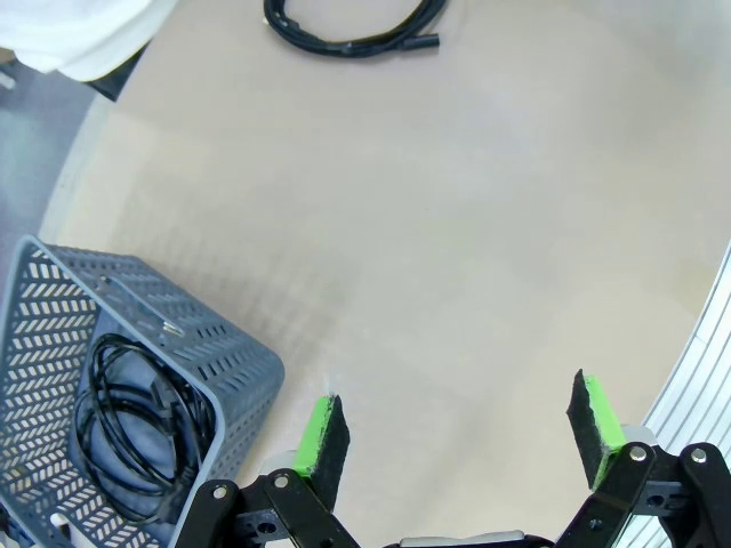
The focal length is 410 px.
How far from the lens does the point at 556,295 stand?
0.30 m

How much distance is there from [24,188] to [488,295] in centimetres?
229.9

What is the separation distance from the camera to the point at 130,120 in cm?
35.6

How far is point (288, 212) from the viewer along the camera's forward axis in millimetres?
331

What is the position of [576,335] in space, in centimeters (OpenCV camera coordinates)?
(16.4, 4.3, 29.8)

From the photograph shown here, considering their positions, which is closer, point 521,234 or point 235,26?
point 521,234

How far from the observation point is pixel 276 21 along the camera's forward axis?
311mm

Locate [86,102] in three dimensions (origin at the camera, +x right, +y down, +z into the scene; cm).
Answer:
(-131.1, -83.1, 148.8)

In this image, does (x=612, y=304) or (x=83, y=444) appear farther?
(x=83, y=444)

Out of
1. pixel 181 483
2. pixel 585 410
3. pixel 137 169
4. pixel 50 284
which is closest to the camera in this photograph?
pixel 585 410

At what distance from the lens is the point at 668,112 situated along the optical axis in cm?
27.5

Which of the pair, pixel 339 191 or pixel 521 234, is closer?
pixel 521 234

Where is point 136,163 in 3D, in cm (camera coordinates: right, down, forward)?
(-22.9, -11.6, 35.5)

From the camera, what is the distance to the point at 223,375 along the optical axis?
245 mm

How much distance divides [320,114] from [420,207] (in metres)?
0.11

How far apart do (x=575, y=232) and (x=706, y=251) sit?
135 millimetres

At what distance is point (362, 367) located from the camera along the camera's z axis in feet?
1.07

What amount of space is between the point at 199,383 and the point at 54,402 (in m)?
0.28

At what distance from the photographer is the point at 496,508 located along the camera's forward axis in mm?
311

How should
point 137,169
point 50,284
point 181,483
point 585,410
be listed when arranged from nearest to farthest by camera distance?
point 585,410 < point 50,284 < point 181,483 < point 137,169

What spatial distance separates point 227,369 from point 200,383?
0.05 metres

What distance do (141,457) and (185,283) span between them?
0.580 feet

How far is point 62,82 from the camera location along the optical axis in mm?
1532
